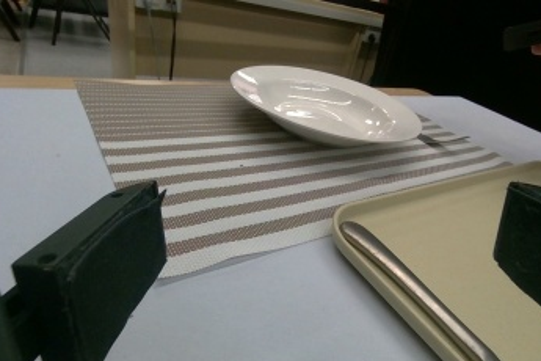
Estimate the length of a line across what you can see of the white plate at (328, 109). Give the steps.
Actual size ≈ 19.6 cm
Edge pixels: (232, 85), (419, 132)
Size in pixels = √((419 - 232)² + (132 - 85)²) = 193 px
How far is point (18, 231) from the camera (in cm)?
17.5
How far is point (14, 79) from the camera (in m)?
0.37
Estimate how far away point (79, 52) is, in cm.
254.4
